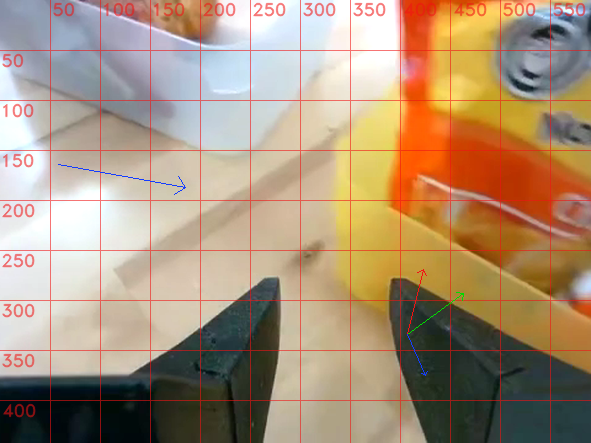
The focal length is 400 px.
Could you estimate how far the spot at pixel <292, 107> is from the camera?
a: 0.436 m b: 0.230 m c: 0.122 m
b: 0.230 m
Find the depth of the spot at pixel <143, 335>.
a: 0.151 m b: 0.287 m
a: 0.151 m
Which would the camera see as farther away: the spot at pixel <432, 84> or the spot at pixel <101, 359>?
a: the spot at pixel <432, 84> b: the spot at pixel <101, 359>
b: the spot at pixel <101, 359>
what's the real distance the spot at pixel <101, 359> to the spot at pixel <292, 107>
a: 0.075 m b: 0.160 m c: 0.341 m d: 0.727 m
b: 0.160 m
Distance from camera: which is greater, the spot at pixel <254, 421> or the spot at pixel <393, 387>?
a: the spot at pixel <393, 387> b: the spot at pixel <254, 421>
a: the spot at pixel <393, 387>
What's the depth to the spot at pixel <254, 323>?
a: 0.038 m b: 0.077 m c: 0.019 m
b: 0.077 m
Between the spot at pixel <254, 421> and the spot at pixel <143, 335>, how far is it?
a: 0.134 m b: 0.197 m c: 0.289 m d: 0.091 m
d: 0.091 m
